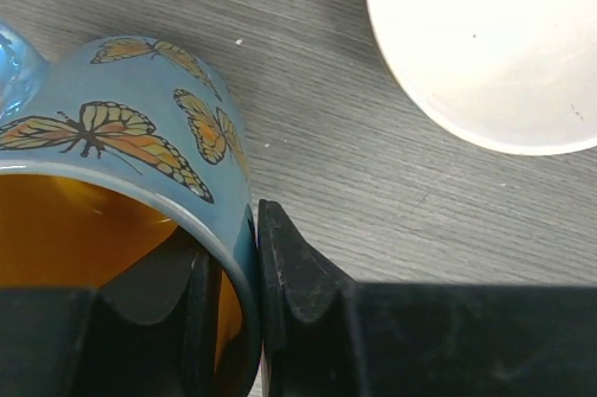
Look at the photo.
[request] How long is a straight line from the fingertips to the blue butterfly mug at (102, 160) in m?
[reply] 0.063 metres.
